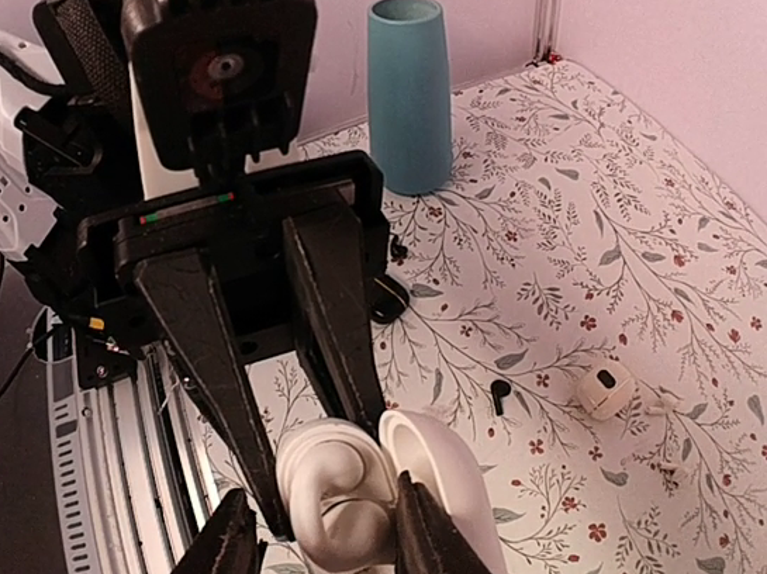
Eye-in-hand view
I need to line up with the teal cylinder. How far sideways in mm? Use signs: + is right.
90

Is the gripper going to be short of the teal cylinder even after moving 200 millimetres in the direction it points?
Yes.

